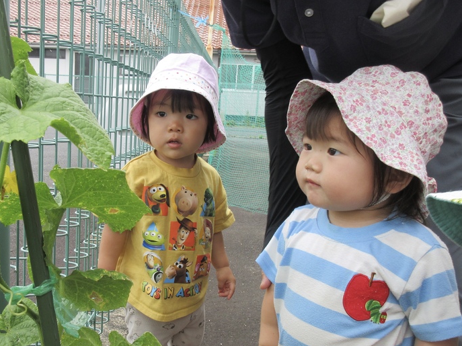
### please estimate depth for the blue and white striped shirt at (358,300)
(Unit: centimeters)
102 cm

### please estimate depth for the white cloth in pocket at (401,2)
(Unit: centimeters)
98 cm

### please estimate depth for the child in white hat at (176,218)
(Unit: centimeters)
136 cm

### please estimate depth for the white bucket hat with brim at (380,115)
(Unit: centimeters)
101 cm

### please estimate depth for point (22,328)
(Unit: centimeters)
81 cm

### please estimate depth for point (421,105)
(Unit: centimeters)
101 cm

